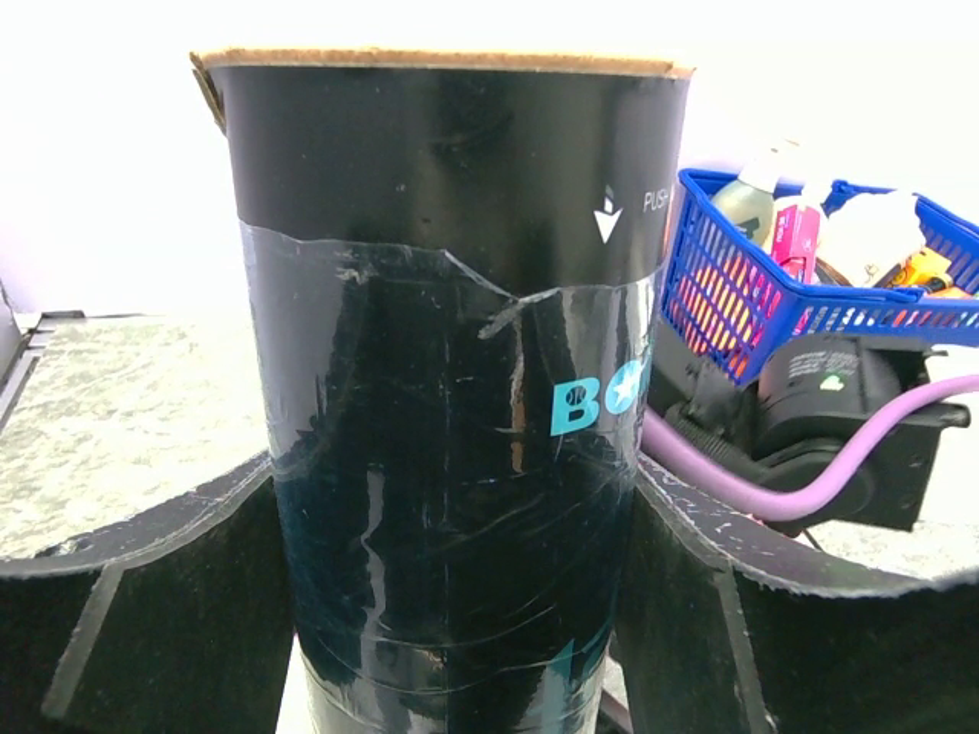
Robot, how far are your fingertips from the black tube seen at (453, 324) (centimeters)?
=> 8.3 centimeters
